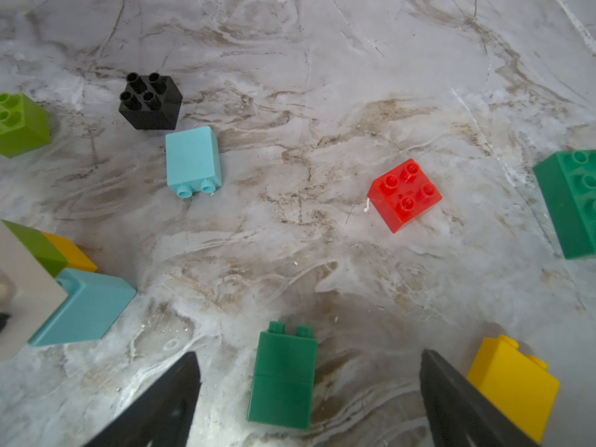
Find the yellow brick located at 513,383 in the image. Is the loose light-blue brick located at 193,160 to the right or left of it?
left
To end up at the red brick located at 404,195, should the black brick located at 151,102 be nudged left or right?
right
Please state whether the red brick located at 404,195 is down or up from the black brick located at 151,102 in the image frame.
down
In the displayed image, does the yellow brick located at 513,383 lie down or up relative to the loose light-blue brick located at 193,160?
down
Is 200 millimeters of forward travel too little to carry the fingertips to the point where they line up with the black brick located at 151,102?
nope
